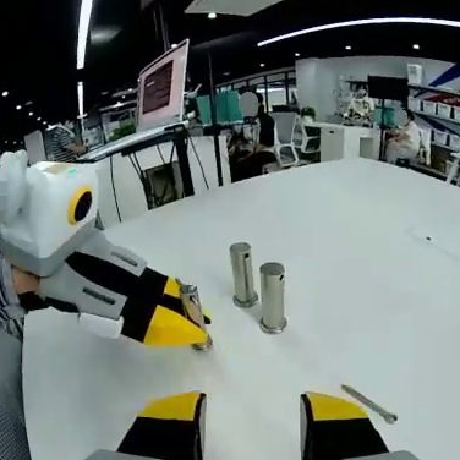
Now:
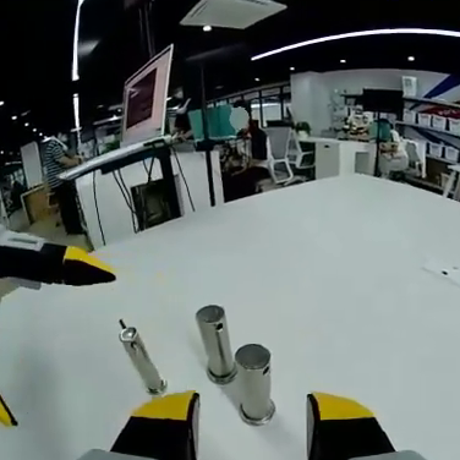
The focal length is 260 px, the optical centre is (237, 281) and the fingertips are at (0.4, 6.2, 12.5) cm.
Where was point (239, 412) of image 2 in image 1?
[259, 325]
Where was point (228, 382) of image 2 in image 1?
[250, 306]
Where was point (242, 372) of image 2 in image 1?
[263, 284]
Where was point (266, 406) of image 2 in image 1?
[280, 318]
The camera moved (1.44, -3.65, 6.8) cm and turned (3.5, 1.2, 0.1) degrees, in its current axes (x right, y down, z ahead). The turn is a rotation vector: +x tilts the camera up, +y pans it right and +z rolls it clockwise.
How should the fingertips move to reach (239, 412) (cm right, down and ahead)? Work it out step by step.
Same point in image 1: (259, 325)
Lens distortion: too large to triangulate
Estimated depth ≈ 17.0 cm
Right of the camera ≈ 0.1 cm
Down from the camera ≈ 9.5 cm
Offset = (right, down, depth) - fingertips = (0.1, 9.5, 17.0) - (0.4, 6.2, 12.5) = (-0.3, 3.3, 4.5) cm
Would closing now pinch that exact spot? no
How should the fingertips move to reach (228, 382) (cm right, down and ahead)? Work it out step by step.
Same point in image 1: (250, 306)
Lens distortion: too large to triangulate
Estimated depth ≈ 19.3 cm
Right of the camera ≈ -0.7 cm
Down from the camera ≈ 7.9 cm
Offset = (right, down, depth) - fingertips = (-0.7, 7.9, 19.3) - (0.4, 6.2, 12.5) = (-1.1, 1.7, 6.8) cm
Would closing now pinch that exact spot? no
